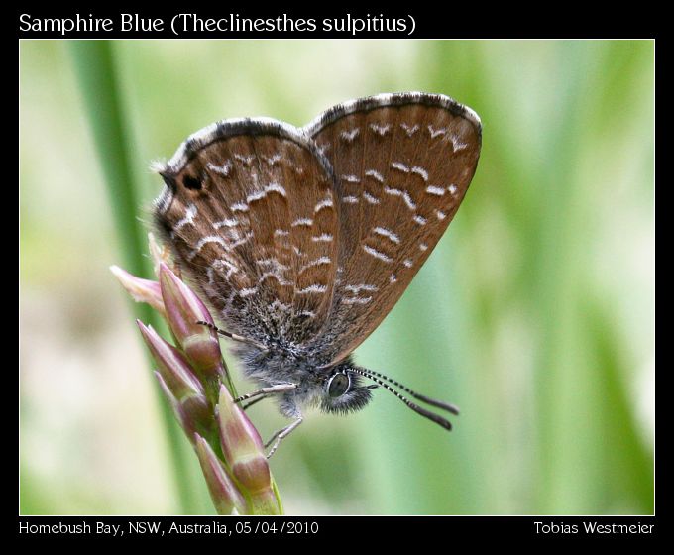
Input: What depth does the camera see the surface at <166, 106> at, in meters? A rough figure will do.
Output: 0.05 meters
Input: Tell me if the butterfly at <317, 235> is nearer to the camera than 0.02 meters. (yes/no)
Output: no
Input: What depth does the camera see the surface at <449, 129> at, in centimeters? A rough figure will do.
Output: 4 centimeters
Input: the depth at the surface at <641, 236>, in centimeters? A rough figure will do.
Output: 6 centimeters
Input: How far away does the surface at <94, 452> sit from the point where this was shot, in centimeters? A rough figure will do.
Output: 6 centimeters
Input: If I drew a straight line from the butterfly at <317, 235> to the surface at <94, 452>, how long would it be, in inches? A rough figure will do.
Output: 1 inch
